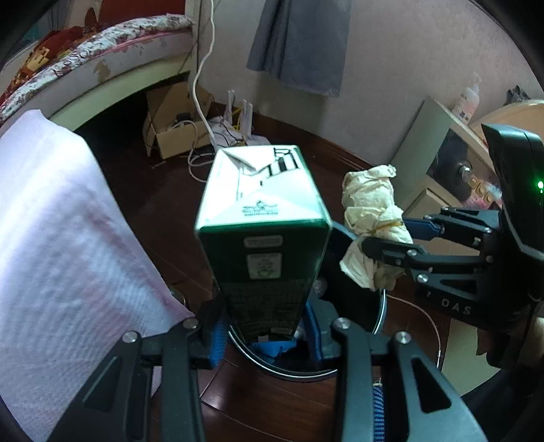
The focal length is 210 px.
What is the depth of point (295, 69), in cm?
44.0
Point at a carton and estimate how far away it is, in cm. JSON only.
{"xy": [263, 217], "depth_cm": 5.7}
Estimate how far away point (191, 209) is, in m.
0.590
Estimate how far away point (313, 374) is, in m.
0.194
